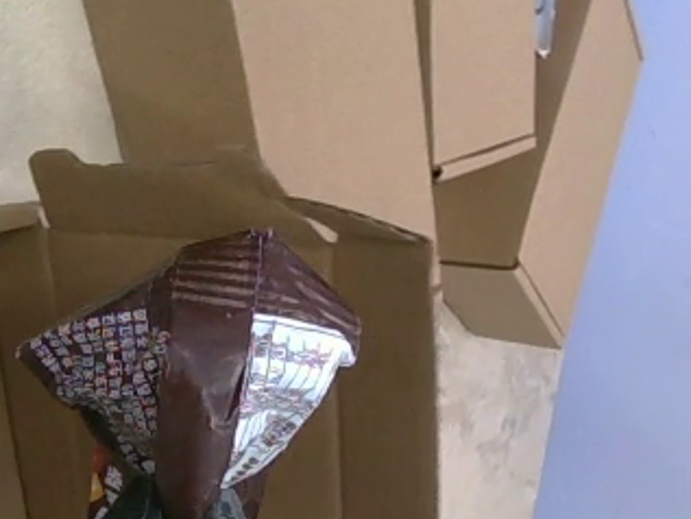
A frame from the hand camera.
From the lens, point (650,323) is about 650 mm away.
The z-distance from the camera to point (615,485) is 635 mm.
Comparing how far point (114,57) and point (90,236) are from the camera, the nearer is point (90,236).
